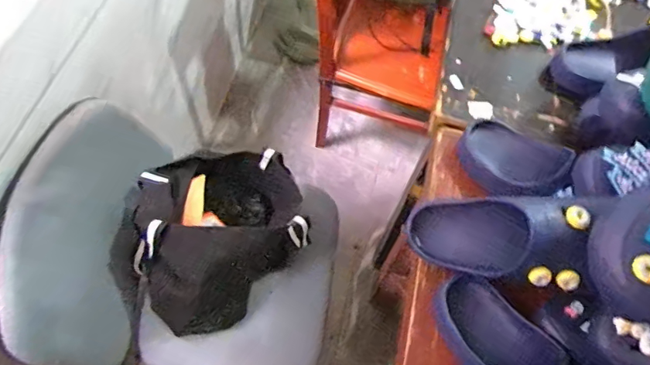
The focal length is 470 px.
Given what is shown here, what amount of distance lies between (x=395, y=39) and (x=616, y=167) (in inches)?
36.29

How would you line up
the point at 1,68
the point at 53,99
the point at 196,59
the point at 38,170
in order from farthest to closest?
the point at 196,59
the point at 53,99
the point at 38,170
the point at 1,68

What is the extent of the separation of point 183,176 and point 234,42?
0.985m

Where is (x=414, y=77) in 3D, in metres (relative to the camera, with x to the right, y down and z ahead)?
(0.272, -0.319, 1.418)

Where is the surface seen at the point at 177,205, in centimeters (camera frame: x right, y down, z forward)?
(-29.1, 4.5, 92.0)

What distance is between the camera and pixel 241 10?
175.1cm

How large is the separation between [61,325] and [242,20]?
1.362 metres

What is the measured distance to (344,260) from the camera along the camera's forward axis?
142.2 cm

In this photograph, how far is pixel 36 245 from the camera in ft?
2.270

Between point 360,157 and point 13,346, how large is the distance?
3.905ft

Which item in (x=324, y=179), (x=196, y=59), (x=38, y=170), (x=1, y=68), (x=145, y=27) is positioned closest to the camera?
(x=1, y=68)

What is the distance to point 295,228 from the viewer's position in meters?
0.895

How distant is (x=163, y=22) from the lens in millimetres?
1214

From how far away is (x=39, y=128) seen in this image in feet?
2.779

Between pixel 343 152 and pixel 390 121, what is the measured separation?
212 mm

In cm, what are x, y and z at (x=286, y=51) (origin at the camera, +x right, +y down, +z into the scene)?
(-15.6, -53.4, 189.5)

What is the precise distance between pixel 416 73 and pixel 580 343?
102.1 cm

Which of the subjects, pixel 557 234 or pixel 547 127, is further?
pixel 547 127

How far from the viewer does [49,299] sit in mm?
723

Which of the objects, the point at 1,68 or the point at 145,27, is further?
the point at 145,27

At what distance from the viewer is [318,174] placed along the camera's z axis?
164.3 cm

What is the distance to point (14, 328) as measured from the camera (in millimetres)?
690

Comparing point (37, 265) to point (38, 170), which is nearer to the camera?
point (37, 265)
